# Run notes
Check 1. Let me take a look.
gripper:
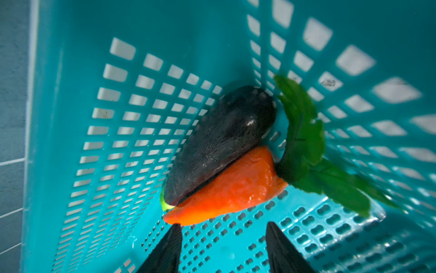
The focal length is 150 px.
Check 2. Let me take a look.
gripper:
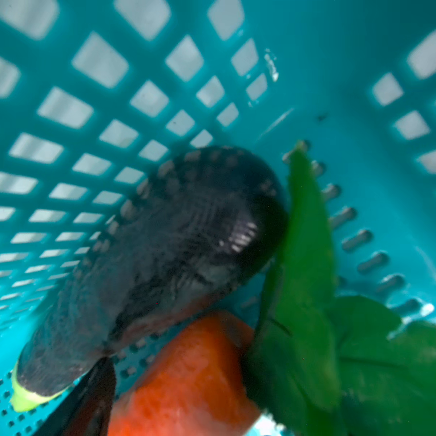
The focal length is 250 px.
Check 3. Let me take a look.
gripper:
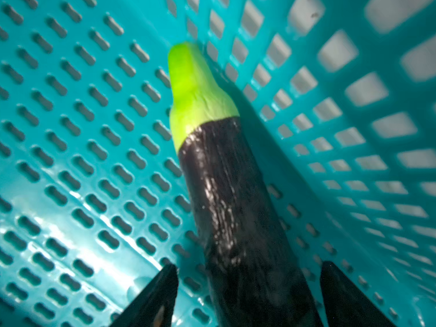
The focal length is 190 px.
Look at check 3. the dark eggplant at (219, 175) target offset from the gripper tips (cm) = left: 1, up: 5 and back: 0
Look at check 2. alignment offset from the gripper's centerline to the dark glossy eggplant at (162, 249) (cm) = left: 1 and up: 5
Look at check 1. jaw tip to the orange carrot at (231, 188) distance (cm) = 3
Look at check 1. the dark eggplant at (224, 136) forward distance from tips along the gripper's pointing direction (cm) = 3
